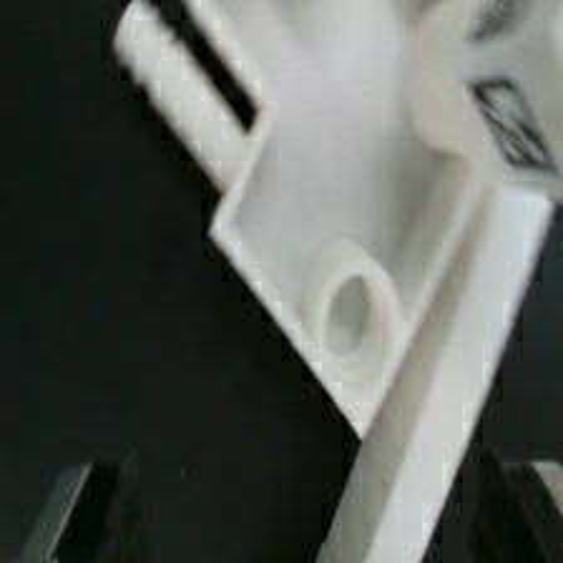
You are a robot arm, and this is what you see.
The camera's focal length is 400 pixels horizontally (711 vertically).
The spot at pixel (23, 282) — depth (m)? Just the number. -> 0.156
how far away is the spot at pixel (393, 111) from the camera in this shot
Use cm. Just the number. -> 16.9
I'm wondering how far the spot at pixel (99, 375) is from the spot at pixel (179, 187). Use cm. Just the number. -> 5.5
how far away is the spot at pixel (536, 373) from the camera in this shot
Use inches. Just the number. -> 7.6
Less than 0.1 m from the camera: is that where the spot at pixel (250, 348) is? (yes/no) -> No.
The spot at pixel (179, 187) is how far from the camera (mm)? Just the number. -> 160
